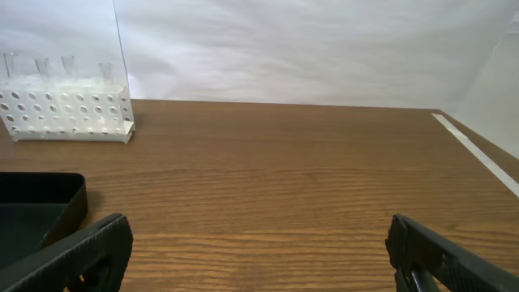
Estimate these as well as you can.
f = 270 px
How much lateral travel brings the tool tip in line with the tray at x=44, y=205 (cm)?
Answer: Left 26.7 cm
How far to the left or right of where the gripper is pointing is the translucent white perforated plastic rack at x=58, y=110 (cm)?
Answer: Left 32.9 cm
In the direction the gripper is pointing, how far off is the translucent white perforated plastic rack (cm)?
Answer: About 28.2 cm
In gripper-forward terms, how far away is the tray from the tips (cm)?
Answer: About 13.8 cm
